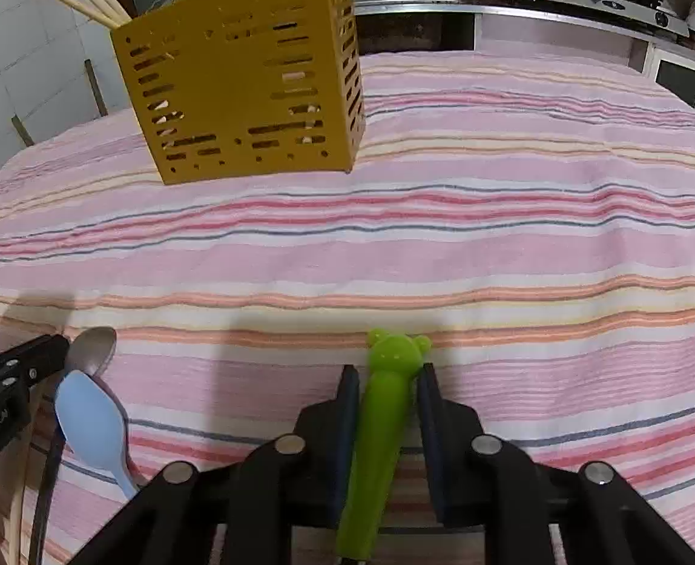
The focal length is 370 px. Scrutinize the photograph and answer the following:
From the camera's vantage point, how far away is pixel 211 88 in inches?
7.77

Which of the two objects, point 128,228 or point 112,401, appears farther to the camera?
point 128,228

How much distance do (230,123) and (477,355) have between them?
0.646 feet

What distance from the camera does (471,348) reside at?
13.4cm

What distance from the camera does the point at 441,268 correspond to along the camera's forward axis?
0.532ft

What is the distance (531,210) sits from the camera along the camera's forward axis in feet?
0.577

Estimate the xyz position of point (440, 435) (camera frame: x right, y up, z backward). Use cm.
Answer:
(2.1, -3.6, -8.0)

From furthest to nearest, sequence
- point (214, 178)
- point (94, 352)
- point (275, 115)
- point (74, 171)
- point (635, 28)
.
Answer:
point (635, 28) → point (74, 171) → point (214, 178) → point (275, 115) → point (94, 352)

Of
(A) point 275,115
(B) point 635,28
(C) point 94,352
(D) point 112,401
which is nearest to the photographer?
(D) point 112,401

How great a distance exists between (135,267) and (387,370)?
0.164m

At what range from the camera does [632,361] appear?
11.1 centimetres

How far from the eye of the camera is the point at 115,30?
0.166 metres

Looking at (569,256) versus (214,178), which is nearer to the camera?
(569,256)

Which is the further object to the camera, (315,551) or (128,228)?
(128,228)

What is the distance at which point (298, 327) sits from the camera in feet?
0.506

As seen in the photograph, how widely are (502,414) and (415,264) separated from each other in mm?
78

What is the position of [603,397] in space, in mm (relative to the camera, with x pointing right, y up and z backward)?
(92, -43, -108)

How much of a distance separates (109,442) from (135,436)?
0.014 meters

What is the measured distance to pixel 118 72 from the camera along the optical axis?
4.457 feet

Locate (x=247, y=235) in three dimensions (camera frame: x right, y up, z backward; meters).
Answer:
(-0.054, 0.025, -0.196)

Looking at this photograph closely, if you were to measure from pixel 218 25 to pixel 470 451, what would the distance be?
0.229 meters

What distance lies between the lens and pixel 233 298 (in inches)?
6.70

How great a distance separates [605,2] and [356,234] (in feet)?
3.901
